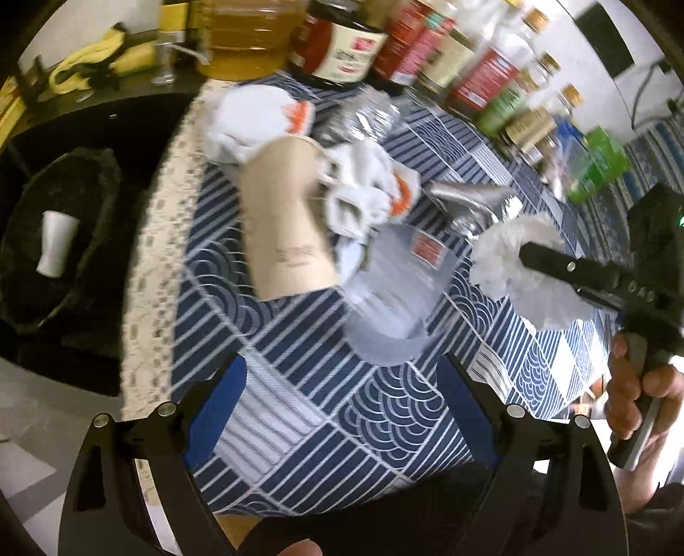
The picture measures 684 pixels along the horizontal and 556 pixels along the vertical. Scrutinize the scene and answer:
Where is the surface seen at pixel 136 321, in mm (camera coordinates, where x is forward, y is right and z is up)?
(137, -141, -24)

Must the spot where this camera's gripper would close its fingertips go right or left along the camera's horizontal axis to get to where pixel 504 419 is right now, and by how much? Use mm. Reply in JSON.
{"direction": "right", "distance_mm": 53}

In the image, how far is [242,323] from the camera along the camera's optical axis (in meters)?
0.167

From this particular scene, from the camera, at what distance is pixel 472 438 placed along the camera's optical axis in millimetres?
72

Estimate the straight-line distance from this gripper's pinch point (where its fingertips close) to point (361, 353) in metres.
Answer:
0.062

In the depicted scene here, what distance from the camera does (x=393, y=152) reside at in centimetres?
25.8

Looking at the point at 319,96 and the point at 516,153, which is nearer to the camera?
the point at 319,96

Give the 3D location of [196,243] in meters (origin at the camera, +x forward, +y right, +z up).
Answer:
(0.166, -0.106, 0.030)

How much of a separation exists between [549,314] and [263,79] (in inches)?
14.75

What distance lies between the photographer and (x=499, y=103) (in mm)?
294

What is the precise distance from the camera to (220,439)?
0.455 ft

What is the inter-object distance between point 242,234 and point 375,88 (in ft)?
0.930

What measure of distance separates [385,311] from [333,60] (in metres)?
0.272

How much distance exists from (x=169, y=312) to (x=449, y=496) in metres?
0.285

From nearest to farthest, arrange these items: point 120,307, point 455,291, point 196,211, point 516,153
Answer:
point 120,307
point 196,211
point 455,291
point 516,153

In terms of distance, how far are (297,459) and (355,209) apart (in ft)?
0.542

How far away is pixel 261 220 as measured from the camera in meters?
0.140

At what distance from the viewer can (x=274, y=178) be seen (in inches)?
5.17

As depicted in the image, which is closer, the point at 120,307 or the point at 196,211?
the point at 120,307

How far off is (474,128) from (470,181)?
15.6 cm

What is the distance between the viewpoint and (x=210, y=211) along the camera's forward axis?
6.94 inches

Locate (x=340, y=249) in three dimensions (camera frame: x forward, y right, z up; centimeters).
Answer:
(14.2, -0.2, 2.0)

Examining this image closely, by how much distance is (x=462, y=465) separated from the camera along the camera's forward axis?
0.191m

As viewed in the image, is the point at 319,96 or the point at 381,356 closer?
the point at 381,356

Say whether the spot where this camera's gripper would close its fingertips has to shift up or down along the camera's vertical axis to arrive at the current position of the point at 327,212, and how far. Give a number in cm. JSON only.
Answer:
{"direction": "up", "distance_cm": 7.2}

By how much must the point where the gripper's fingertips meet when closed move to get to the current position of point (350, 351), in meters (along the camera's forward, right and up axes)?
(0.057, 0.005, -0.013)

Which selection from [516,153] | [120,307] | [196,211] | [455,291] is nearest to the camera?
[120,307]
